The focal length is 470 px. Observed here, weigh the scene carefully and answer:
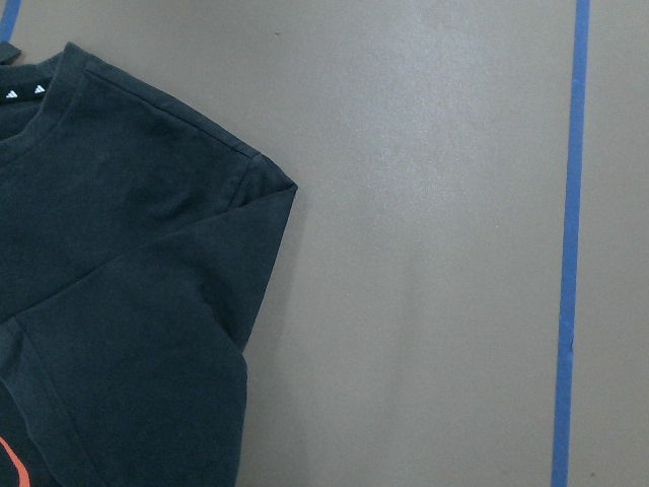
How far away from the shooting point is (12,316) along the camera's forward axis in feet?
0.949

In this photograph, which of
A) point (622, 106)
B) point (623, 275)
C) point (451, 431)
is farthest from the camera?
point (622, 106)

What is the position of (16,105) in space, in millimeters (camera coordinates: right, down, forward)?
(-206, -91, 312)

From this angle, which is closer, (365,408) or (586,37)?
(365,408)

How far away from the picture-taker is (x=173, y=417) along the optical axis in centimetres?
27.5

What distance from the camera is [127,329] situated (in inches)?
11.32

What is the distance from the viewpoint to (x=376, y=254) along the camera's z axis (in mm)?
305

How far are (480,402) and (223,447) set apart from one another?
0.157m

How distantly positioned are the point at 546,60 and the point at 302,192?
0.650ft

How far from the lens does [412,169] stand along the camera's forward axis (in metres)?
0.315

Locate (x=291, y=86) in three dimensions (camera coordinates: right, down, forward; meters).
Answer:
(-0.024, -0.107, 0.323)

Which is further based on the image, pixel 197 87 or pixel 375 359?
pixel 197 87

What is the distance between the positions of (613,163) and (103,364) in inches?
14.05

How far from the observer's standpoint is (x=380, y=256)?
0.999 ft

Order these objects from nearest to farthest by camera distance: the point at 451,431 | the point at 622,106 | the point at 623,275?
the point at 451,431
the point at 623,275
the point at 622,106

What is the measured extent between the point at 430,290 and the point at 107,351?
203mm

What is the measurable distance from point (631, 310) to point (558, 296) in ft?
0.160

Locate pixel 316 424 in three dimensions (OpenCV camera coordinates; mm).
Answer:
(-5, 111, 286)

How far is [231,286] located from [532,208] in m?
0.205

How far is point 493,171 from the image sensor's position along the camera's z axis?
31.7 cm

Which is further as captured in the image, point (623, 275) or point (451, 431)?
point (623, 275)

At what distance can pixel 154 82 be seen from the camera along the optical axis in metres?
0.320

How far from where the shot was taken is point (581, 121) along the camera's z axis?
1.068ft
